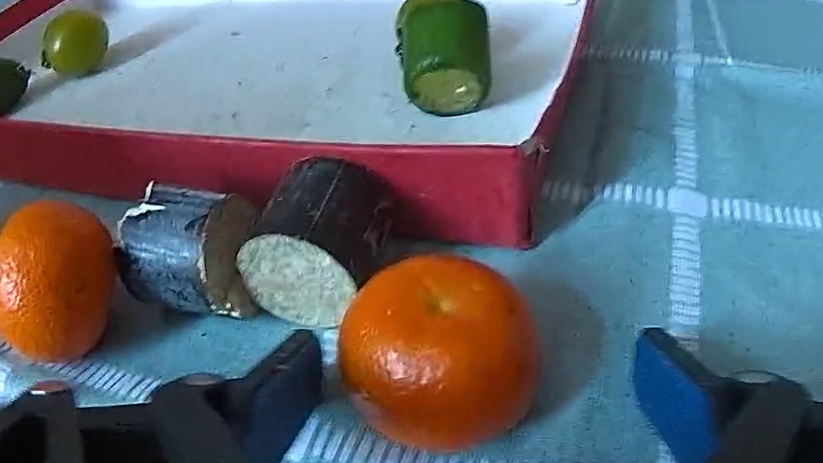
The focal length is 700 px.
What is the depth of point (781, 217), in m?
0.205
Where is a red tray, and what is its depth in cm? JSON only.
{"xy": [249, 61], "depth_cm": 30.7}
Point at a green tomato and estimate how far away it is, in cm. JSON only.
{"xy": [77, 36], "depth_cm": 29.3}
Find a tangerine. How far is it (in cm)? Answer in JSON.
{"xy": [440, 356], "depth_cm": 13.3}
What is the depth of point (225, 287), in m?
0.170
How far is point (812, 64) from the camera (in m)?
0.290
